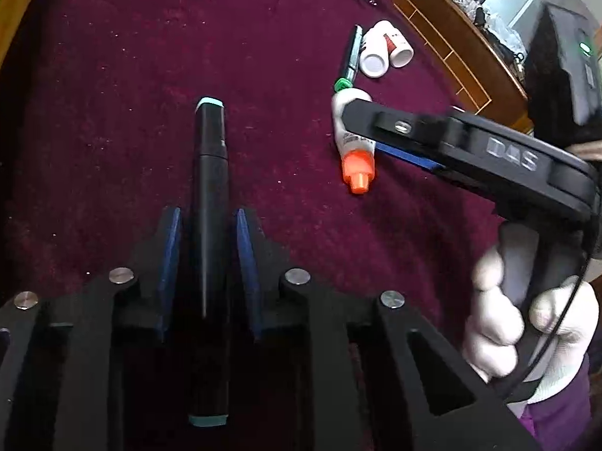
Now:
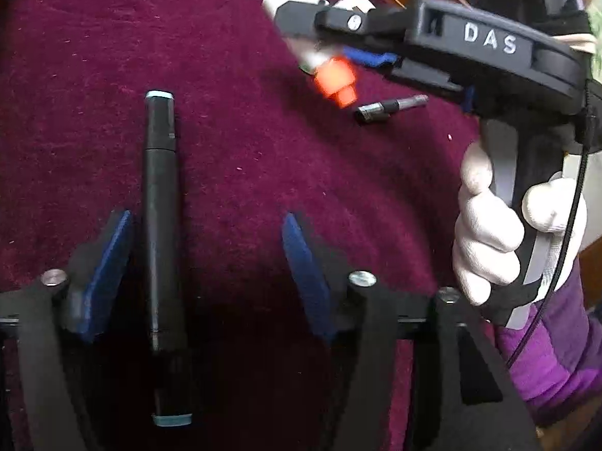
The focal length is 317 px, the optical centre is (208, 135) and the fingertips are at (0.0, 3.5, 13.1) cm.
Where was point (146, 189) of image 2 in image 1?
[199, 194]
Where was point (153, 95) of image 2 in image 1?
[205, 102]
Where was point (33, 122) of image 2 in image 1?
[79, 113]
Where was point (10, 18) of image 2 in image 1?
[55, 4]
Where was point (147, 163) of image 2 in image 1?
[200, 168]
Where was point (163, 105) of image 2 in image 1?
[215, 113]
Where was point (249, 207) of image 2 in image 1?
[289, 222]
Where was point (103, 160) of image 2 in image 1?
[151, 161]
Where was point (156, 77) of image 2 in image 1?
[203, 83]
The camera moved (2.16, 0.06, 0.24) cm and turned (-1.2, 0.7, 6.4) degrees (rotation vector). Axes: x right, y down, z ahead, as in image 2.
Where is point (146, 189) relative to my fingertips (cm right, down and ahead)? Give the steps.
Match in image 1: (199, 194)
Lens distortion: small
Without the rotation = (199, 194) rotated by (1.2, -0.7, -6.4) degrees = (201, 188)
Shift in x = 201 − 146 = 55 px
Pixels from centre = 201 − 208 = -7 px
Depth = (focal length × move right − pixels from centre × move ahead) ÷ shift = (317 × 2.16 − (-7) × 0.24) ÷ 55 = (684.72 − (-1.68)) ÷ 55 = 686.4 ÷ 55 = 12.5 cm
Right of the camera = (x − centre x) × depth ÷ focal length = (146 − 208) × 12.5 ÷ 317 = -2.4 cm
Down from the camera = (y − centre y) × depth ÷ focal length = (189 − 135) × 12.5 ÷ 317 = 2.1 cm
From the fingertips = (right, down, depth) − fingertips = (-2.4, 2.1, 12.5) − (0.0, 3.5, 13.1) = (-2.4, -1.4, -0.6) cm
Would the fingertips close on that exact spot? maybe
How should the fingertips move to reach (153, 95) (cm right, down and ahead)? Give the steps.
Match in image 1: (205, 102)
Lens distortion: small
Without the rotation = (205, 102) rotated by (1.2, -0.7, -6.4) degrees = (197, 96)
Shift in x = 197 − 153 = 44 px
Pixels from centre = 197 − 208 = -11 px
Depth = (focal length × move right − pixels from centre × move ahead) ÷ shift = (317 × 2.16 − (-11) × 0.24) ÷ 44 = (684.72 − (-2.64)) ÷ 44 = 687.36 ÷ 44 = 15.6 cm
Right of the camera = (x − centre x) × depth ÷ focal length = (153 − 208) × 15.6 ÷ 317 = -2.7 cm
Down from the camera = (y − centre y) × depth ÷ focal length = (95 − 135) × 15.6 ÷ 317 = -2.0 cm
From the fingertips = (right, down, depth) − fingertips = (-2.7, -2.0, 15.6) − (0.0, 3.5, 13.1) = (-2.7, -5.5, 2.5) cm
Would the fingertips close on that exact spot? no
